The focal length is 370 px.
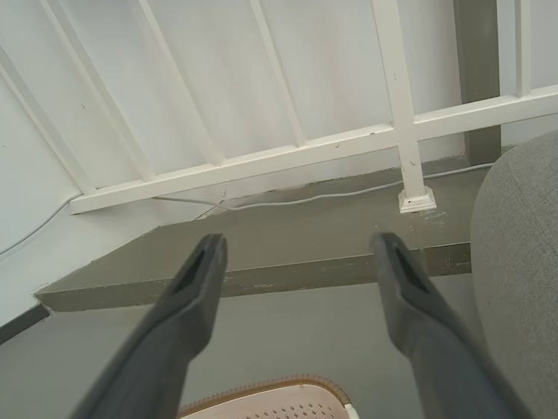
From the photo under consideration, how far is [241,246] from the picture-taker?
0.858 m

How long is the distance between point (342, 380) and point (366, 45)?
0.705 m

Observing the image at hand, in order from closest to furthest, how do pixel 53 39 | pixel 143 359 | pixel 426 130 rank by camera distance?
pixel 143 359 → pixel 426 130 → pixel 53 39

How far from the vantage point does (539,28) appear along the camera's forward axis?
0.725m

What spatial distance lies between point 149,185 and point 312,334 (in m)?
0.510

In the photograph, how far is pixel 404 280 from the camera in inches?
3.37

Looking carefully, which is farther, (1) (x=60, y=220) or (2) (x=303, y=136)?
(1) (x=60, y=220)

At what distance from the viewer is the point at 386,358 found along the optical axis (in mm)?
577

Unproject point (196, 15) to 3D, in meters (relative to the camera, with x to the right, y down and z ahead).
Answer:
(-0.195, -0.461, 0.885)

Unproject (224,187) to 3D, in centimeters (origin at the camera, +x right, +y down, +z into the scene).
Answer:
(-15.8, -6.2, 108.9)

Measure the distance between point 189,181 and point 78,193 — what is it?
1.122 ft

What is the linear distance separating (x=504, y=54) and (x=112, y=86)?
0.957 metres

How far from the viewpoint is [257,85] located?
94.4cm

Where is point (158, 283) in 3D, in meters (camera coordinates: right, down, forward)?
(-0.279, 0.172, 0.860)

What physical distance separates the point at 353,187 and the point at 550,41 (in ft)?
1.644

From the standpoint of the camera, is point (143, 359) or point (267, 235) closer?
point (143, 359)

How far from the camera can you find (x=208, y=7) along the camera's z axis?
2.849 feet

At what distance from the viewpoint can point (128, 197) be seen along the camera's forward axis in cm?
91.3

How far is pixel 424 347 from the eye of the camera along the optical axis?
0.241 ft

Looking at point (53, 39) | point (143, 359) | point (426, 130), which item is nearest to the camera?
point (143, 359)

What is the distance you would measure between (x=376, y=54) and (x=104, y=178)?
753 mm

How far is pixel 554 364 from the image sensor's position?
9.00 inches
